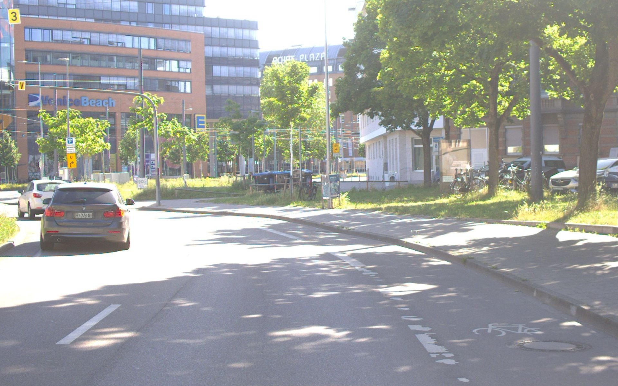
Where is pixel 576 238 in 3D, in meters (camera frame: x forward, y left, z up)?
(20.33, -4.97, -0.91)

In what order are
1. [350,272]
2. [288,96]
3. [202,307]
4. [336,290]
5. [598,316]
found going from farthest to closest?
[288,96] > [350,272] > [336,290] > [202,307] > [598,316]

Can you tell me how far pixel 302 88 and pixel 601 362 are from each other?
128 feet

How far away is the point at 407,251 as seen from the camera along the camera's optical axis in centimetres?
2152

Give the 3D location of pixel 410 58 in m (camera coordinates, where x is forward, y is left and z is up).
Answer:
(37.96, -3.56, 4.46)

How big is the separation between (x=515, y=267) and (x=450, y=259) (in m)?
3.22

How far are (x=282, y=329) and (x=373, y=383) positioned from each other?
2736mm

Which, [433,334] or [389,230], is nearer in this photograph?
[433,334]

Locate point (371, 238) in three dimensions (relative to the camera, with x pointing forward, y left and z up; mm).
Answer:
(26049, -1527, -1155)

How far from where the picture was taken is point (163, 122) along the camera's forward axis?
214 feet

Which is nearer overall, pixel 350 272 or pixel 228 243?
pixel 350 272

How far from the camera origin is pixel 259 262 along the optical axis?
18.9 metres

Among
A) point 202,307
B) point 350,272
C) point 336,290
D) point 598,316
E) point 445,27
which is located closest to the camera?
point 598,316

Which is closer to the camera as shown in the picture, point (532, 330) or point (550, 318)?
point (532, 330)

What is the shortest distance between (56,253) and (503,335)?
12.4 m

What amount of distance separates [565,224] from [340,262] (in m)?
6.51

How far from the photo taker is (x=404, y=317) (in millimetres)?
11563

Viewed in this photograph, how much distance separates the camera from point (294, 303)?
12.9 meters

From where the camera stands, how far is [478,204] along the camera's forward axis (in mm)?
33969

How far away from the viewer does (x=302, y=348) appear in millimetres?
9597

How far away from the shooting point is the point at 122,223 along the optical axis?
21783 mm

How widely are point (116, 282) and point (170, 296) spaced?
195cm

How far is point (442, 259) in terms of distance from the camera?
19833 millimetres
